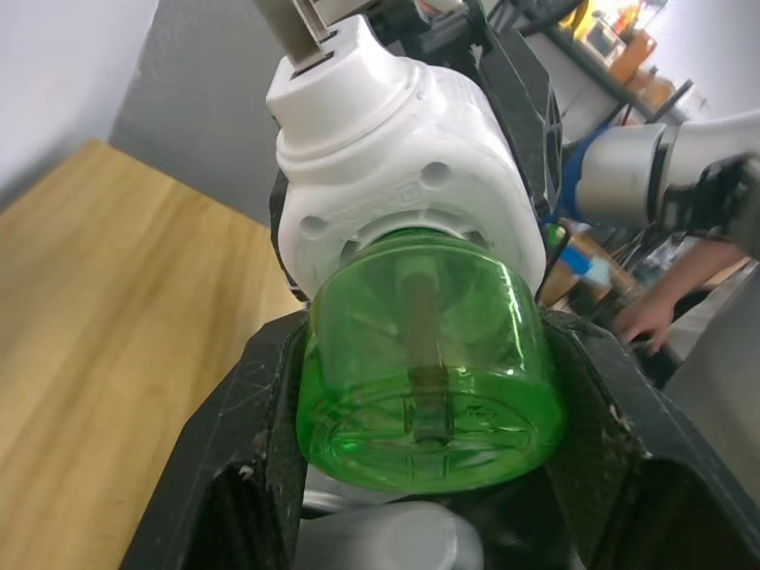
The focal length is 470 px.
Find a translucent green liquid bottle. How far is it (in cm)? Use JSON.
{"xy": [429, 392], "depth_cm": 6.4}
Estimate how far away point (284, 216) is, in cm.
8.9
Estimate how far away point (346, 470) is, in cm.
7.6
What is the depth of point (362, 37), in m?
0.08
